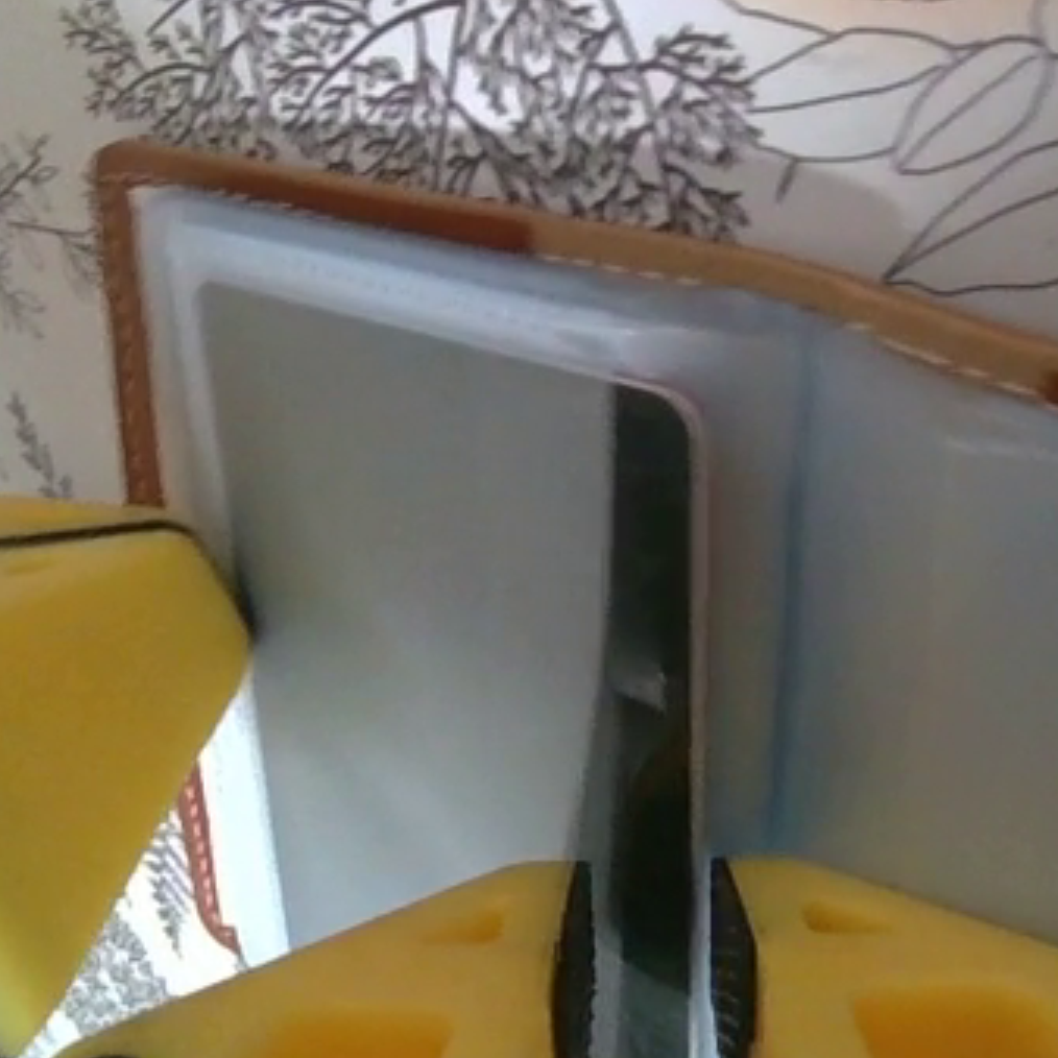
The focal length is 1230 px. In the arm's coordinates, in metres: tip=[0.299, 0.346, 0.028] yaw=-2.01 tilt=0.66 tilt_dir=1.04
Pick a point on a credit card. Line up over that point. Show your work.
Credit card: at (652, 605)
Where the gripper would land: (661, 905)
Error right in the image: about -0.002 m
Error up in the image: about 0.026 m
Image right, in the arm's axes = (cos(yaw), sin(yaw)) = (cos(-2.01), sin(-2.01)) = (-0.425, -0.905)
Image up, in the arm's axes = (-sin(yaw), cos(yaw)) = (0.905, -0.425)
Move = error right * image right + error up * image up = -0.002 * (-0.425, -0.905) + 0.026 * (0.905, -0.425) = (0.024, -0.009) m
New position = tip + move = (0.299, 0.346) + (0.024, -0.009) = (0.323, 0.337) m
Distance to move = sqrt(0.024^2 + (-0.009)^2) = 0.026 m
Lined up before the move (within 0.02 m)? 0.026 >= 0.02, so no
